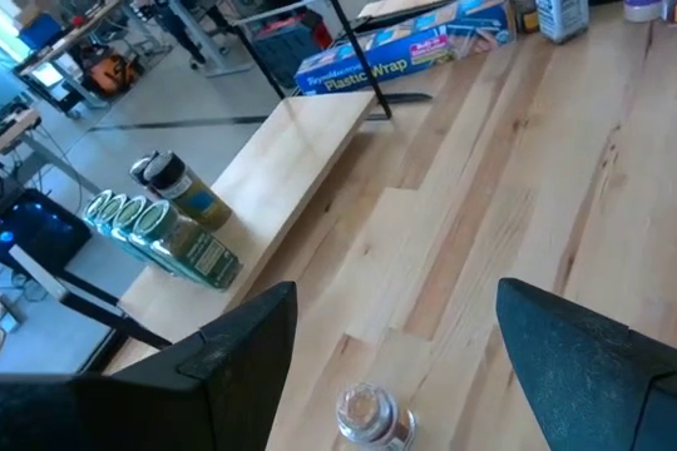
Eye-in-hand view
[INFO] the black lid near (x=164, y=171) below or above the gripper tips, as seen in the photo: above
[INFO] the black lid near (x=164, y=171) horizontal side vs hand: left
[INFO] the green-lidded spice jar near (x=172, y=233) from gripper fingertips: 33.0 centimeters
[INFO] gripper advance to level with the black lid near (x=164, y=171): 35.2 centimeters
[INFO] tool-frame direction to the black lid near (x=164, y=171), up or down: down
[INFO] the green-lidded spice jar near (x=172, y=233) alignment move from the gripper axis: 18.5 centimeters to the left and 8.0 centimeters down
